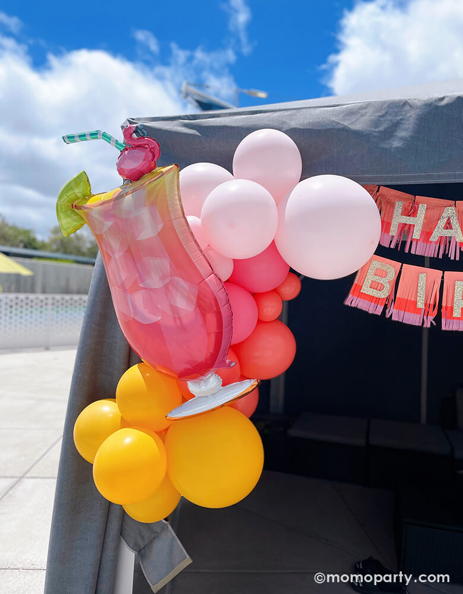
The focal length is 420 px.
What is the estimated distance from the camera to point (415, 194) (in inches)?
105

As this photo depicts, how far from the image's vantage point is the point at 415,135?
1.56m

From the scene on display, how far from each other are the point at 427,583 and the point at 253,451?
151cm

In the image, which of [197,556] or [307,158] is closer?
[307,158]

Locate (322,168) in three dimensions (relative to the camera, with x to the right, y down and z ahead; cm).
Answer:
(36, -50, 165)

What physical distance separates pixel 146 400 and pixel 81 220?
2.31ft

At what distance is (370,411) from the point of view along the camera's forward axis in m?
3.63

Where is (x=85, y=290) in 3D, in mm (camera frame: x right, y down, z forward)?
(-8923, -382, 25609)

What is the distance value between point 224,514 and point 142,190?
229cm

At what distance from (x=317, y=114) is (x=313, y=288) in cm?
219

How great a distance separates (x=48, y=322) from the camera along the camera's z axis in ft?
29.9

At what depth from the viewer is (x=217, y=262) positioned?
1432 millimetres

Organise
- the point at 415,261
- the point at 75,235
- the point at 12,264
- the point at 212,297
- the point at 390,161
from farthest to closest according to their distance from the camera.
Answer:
the point at 75,235, the point at 12,264, the point at 415,261, the point at 390,161, the point at 212,297

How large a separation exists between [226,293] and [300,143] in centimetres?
76

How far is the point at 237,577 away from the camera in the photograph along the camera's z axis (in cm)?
215

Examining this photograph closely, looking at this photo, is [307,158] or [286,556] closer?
[307,158]

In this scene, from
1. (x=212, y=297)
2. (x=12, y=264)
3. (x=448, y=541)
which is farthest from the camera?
(x=12, y=264)

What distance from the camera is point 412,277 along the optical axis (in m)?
1.64

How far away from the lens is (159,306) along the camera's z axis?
128 cm

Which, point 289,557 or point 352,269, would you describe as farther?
point 289,557

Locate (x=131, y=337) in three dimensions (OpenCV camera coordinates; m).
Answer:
(-0.33, 0.13, 1.38)

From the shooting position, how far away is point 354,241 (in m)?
1.31

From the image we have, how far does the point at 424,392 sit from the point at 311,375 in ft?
3.06
